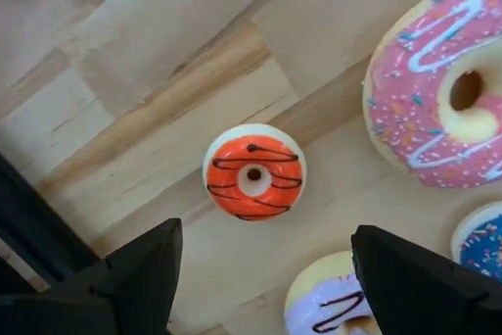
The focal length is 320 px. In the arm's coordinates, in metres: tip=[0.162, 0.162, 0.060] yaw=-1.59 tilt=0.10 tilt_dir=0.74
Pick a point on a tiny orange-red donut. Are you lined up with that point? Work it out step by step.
Tiny orange-red donut: at (253, 176)
Spot straight below the gripper: (269, 195)
Error right in the image ≈ -0.008 m
Error up in the image ≈ 0.007 m
Image right, in the arm's axes = (cos(yaw), sin(yaw)) = (cos(-1.59), sin(-1.59)) = (-0.019, -1.000)
Image up, in the arm's axes = (-sin(yaw), cos(yaw)) = (1.000, -0.019)
Move = error right × image right + error up × image up = -0.008 × (-0.019, -1.000) + 0.007 × (1.000, -0.019) = (0.007, 0.008) m
Goal = tip + move = (0.162, 0.162) + (0.007, 0.008) = (0.169, 0.170) m
Length of the move = √(0.007² + 0.008²) = 0.011 m
Lined up (within 0.02 m)? 0.011 < 0.02, so yes
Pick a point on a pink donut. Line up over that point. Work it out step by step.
Pink donut: at (459, 93)
Spot straight below the gripper: (269, 195)
Error right in the image ≈ 0.083 m
Error up in the image ≈ 0.047 m
Image right, in the arm's axes = (cos(yaw), sin(yaw)) = (cos(-1.59), sin(-1.59)) = (-0.019, -1.000)
Image up, in the arm's axes = (-sin(yaw), cos(yaw)) = (1.000, -0.019)
Move = error right × image right + error up × image up = 0.083 × (-0.019, -1.000) + 0.047 × (1.000, -0.019) = (0.045, -0.084) m
Goal = tip + move = (0.162, 0.162) + (0.045, -0.084) = (0.207, 0.078) m
Length of the move = √(0.045² + (-0.084)²) = 0.095 m
Lined up before the move (within 0.02 m)? 0.095 ≥ 0.02, so no
